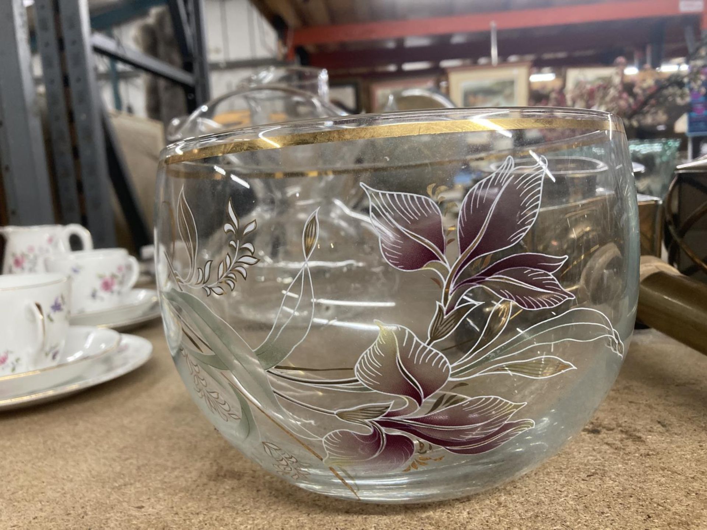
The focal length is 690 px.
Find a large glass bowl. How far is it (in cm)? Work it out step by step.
Pixel: (399, 292)
Edge pixels: (162, 309), (636, 274)
Apparent size = √((636 − 162)² + (309 − 274)²) = 475 px
Actual size ≈ 20.8 cm
Distance from the camera = focal length × actual size / apparent size = 690 × 20.8 / 475 = 30.2 cm
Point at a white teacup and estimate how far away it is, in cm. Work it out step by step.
Pixel: (96, 276)
Edge pixels: (46, 269), (136, 279)
Apparent size = √((136 − 46)² + (279 − 269)²) = 91 px
Actual size ≈ 9.1 cm
Distance from the camera = focal length × actual size / apparent size = 690 × 9.1 / 91 = 69.0 cm
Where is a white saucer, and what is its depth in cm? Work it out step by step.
Pixel: (123, 311)
Edge pixels: (72, 324), (159, 302)
Apparent size = √((159 − 72)² + (324 − 302)²) = 90 px
Actual size ≈ 8.8 cm
Distance from the camera = focal length × actual size / apparent size = 690 × 8.8 / 90 = 67.5 cm
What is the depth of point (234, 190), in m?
0.306
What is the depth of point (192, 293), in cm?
31.7
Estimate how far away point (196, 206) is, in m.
0.314
